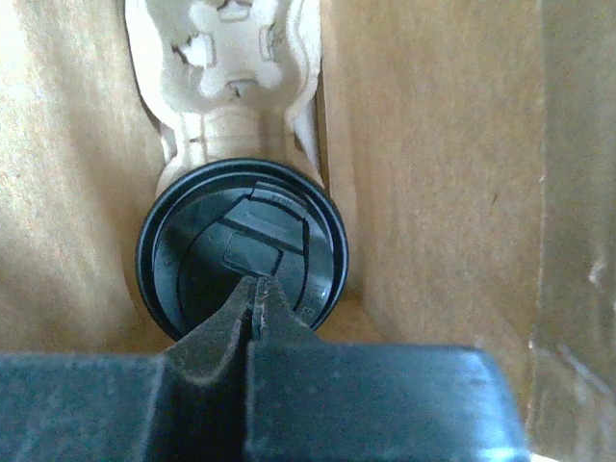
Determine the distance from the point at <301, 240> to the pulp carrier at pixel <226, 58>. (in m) Approx. 0.082 metres
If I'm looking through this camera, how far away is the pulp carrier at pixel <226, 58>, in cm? Approx. 16.9 centimetres
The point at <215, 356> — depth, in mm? Approx. 76 millimetres
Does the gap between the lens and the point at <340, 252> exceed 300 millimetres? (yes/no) No
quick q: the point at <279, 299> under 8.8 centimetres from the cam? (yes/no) No
